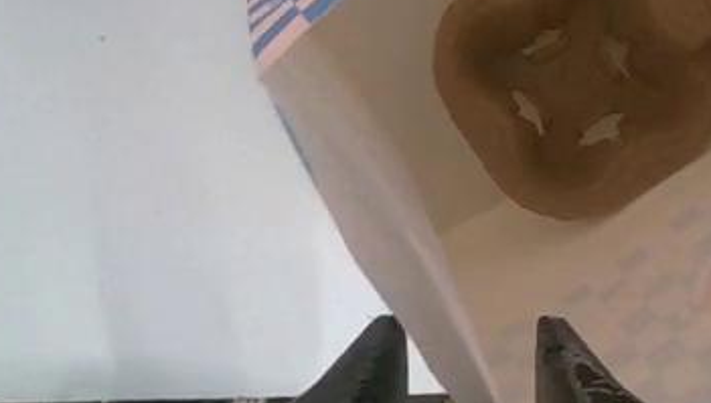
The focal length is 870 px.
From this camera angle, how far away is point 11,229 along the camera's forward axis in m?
0.41

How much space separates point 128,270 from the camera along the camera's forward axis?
0.41 metres

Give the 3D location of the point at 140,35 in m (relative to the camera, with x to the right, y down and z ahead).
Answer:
(-0.089, -0.070, 0.388)

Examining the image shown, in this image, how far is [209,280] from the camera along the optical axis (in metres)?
0.41

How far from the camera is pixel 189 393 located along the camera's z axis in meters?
0.43

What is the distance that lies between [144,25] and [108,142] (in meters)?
0.05

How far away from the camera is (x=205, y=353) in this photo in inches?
16.61

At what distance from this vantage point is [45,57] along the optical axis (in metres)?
0.39

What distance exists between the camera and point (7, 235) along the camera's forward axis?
16.08 inches

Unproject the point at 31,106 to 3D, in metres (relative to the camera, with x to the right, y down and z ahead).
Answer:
(-0.136, -0.040, 0.395)

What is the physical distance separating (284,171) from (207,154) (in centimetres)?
3.4

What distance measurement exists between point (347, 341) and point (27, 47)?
0.622 ft

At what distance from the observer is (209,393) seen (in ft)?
1.40

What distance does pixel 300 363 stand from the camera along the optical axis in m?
0.42

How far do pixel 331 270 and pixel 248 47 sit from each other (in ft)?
0.35

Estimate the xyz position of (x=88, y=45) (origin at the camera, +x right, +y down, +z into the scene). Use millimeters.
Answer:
(-111, -66, 389)
